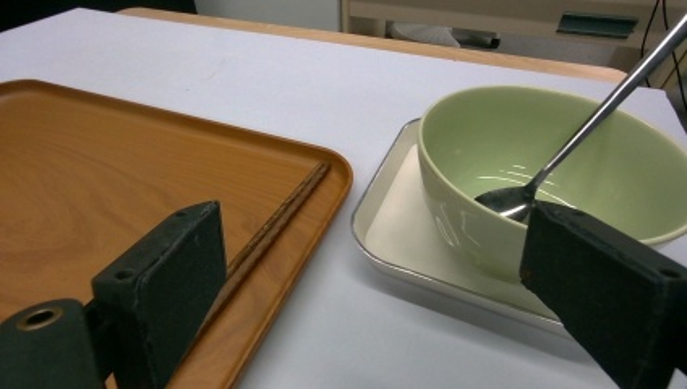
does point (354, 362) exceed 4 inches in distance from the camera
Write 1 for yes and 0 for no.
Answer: 1
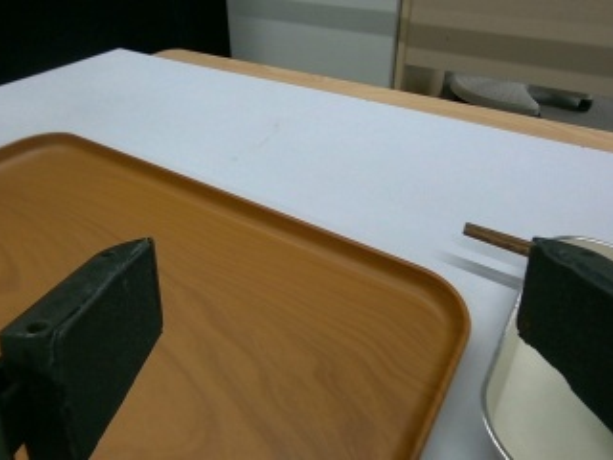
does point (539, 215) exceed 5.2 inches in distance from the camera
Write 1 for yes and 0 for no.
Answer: 1
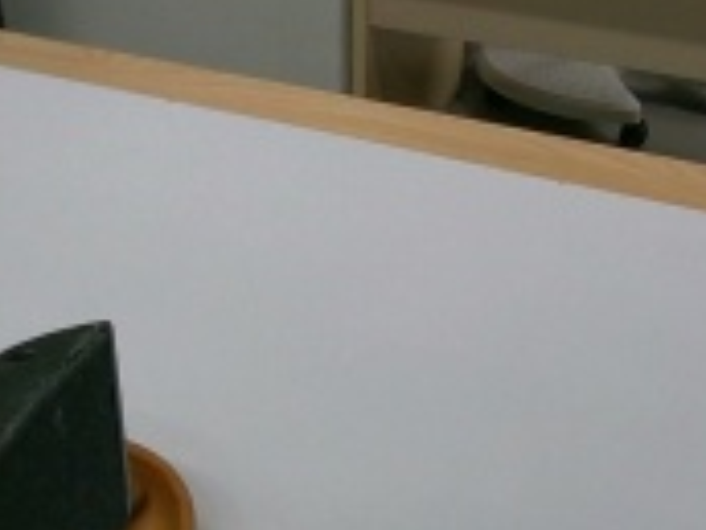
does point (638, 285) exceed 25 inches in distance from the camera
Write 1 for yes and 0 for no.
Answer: 0
